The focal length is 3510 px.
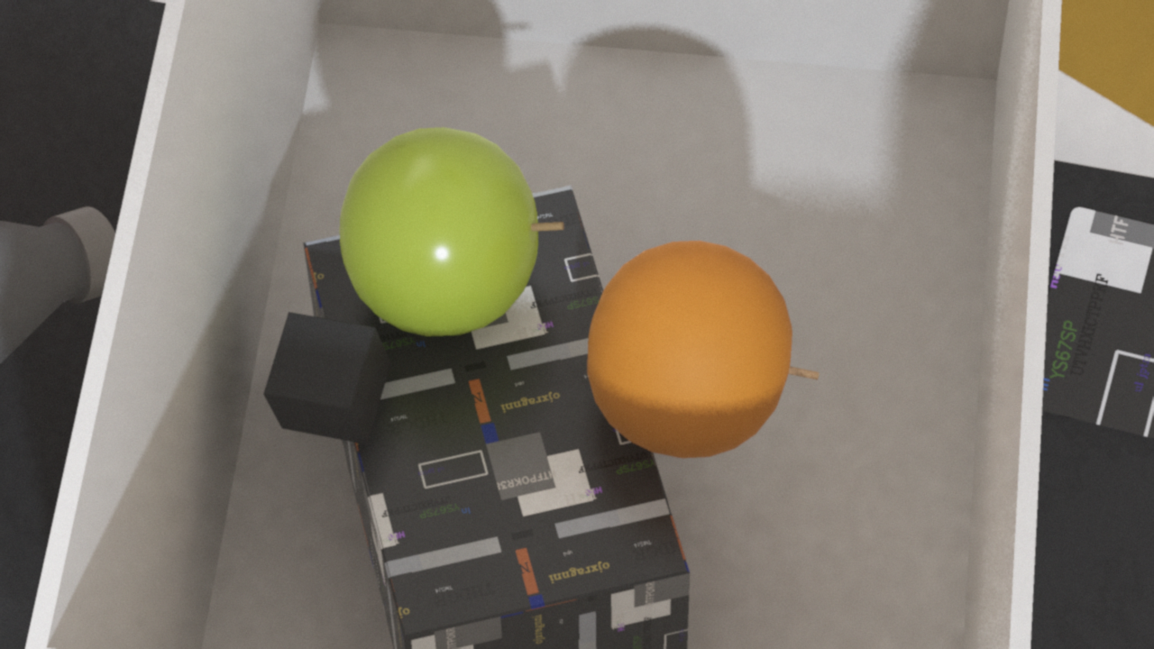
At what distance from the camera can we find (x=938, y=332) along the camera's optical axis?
1218mm

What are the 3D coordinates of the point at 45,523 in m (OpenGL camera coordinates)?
(-0.180, -0.067, -1.185)

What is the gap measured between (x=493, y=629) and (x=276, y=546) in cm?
11.4

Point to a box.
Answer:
(509, 473)

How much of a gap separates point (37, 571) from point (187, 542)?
88 millimetres

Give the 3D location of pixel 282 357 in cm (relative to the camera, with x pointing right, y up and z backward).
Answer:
(-9.3, -1.0, -110.4)

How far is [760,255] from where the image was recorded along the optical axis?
48.65 inches

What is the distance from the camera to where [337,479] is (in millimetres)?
1189

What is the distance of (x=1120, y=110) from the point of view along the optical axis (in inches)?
50.06

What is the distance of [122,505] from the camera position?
3.276 ft

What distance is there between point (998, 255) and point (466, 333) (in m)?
0.176

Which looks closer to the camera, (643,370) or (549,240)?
(643,370)

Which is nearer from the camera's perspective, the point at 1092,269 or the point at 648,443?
the point at 648,443

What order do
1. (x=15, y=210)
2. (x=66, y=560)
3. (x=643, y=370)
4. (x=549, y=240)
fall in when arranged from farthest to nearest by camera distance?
(x=15, y=210)
(x=549, y=240)
(x=643, y=370)
(x=66, y=560)

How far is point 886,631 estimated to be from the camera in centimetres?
115.6

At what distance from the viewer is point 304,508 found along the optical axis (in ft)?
3.882

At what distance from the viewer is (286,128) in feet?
4.056

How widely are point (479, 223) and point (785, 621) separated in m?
0.176
